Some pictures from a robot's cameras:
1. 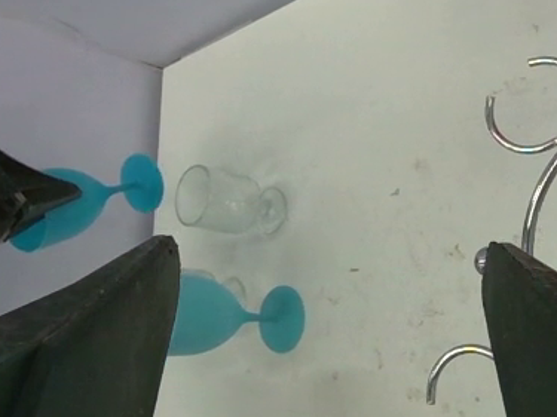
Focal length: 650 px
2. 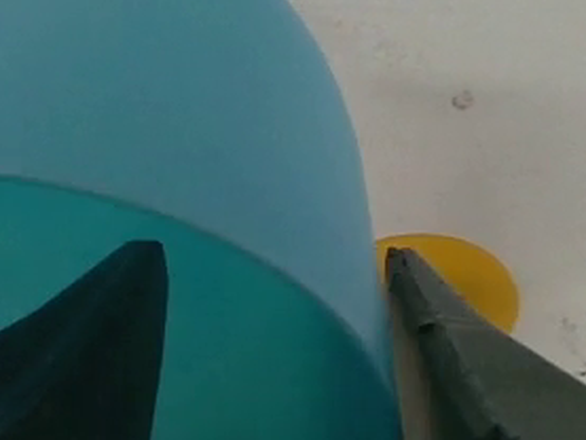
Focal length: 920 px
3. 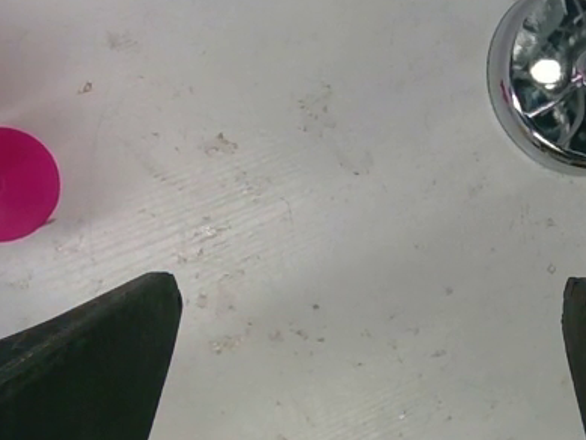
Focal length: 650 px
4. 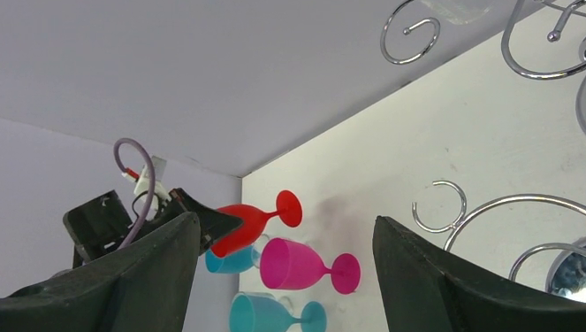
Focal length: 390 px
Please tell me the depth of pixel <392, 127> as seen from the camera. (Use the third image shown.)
Depth: 18.0in.
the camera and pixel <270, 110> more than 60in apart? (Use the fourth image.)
no
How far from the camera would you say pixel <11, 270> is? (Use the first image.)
Roughly 33.4in.
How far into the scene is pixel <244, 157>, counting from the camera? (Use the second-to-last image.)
Depth: 17.9in.
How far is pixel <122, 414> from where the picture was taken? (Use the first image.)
Looks like 4.6in.
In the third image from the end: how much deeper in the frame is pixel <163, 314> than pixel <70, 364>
It's 2.0in farther away.
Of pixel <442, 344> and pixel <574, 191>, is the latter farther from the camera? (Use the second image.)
yes
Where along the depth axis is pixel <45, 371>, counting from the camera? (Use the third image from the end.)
I'd estimate 3.6in.
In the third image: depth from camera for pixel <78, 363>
The depth is 4.3in.
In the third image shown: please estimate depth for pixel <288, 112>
Pixel <288, 112> sits about 18.0in away.
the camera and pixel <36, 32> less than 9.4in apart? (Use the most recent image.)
no
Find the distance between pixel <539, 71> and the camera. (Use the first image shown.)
I'd say 21.4in.
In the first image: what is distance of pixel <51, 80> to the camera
Approximately 36.0in.
